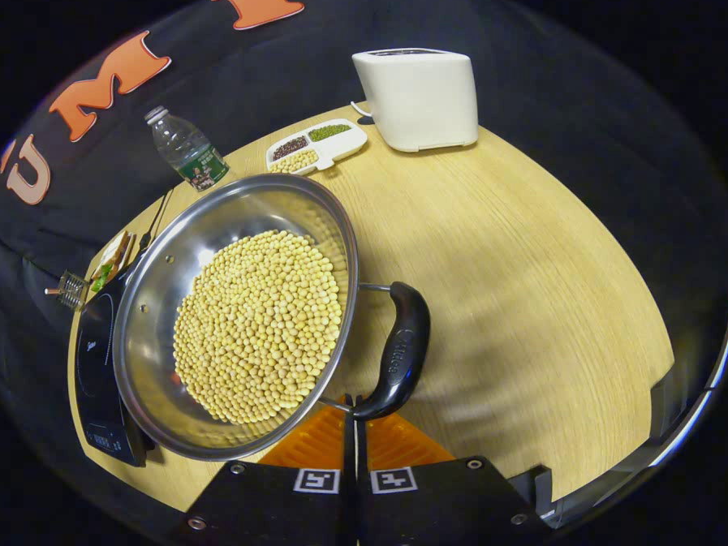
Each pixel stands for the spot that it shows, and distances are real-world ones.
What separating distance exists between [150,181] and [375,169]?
2.169ft

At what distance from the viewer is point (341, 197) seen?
0.897 ft

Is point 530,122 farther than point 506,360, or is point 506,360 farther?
point 530,122

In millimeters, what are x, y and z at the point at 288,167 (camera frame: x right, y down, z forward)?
(-99, -163, 312)

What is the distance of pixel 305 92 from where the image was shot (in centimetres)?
46.0

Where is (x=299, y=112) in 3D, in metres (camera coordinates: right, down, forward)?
(-0.149, -0.448, 0.504)

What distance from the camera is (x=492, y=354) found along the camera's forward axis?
15.1 cm

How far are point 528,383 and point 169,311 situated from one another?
33.9 centimetres

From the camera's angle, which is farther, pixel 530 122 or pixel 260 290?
pixel 530 122

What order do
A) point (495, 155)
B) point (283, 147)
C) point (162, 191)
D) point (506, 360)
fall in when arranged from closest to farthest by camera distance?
point (506, 360), point (495, 155), point (283, 147), point (162, 191)

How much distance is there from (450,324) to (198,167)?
0.333 metres

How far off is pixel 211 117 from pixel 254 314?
60.3cm

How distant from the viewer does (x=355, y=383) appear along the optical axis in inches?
6.44

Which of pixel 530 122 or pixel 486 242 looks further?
pixel 530 122

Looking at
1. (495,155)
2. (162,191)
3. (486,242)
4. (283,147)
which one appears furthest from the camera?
(162,191)

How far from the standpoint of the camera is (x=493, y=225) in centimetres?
20.6

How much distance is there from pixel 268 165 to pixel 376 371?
1.135ft

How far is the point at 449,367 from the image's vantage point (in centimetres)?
15.4

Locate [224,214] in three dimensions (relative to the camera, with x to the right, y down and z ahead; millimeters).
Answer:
(-143, -71, 235)

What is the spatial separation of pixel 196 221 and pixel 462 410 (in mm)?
307

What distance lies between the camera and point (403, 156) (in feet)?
0.956

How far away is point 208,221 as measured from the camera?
0.235 m

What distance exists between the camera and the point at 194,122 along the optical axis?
0.433 metres
